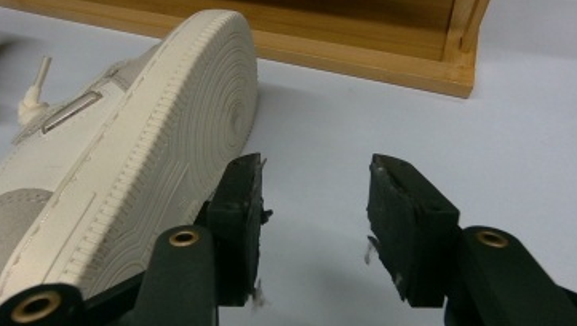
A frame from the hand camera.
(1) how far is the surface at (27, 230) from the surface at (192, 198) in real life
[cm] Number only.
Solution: 5.8
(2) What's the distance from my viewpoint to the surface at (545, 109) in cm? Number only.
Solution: 20.4
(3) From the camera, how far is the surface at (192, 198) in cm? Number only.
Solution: 14.6
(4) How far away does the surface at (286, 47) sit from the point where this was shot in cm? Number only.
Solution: 24.3
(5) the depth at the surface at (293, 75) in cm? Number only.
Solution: 23.6
